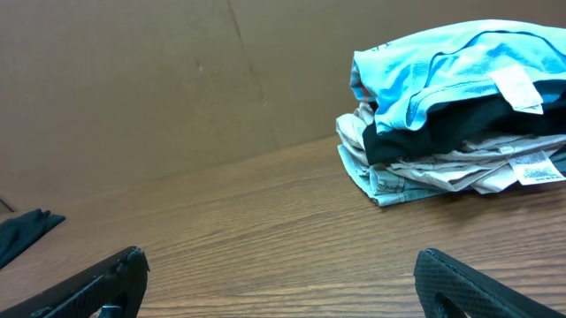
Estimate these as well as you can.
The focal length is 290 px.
From the camera's perspective, if the gripper moves sideways to knock the white tag located at (509,78) aside, is the gripper side closest to the white tag located at (509,78) its left or right? Return JSON. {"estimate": "right"}
After the wrist spins the camera 360 degrees about its viewing axis, where does the white tag located at (509,78) appear, right or left? Return JSON. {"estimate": "right"}
The garment located at (425,71) should sit in the middle of the final image. Trimming is not allowed, only adding canvas: which side, right or left? Return JSON. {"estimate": "right"}
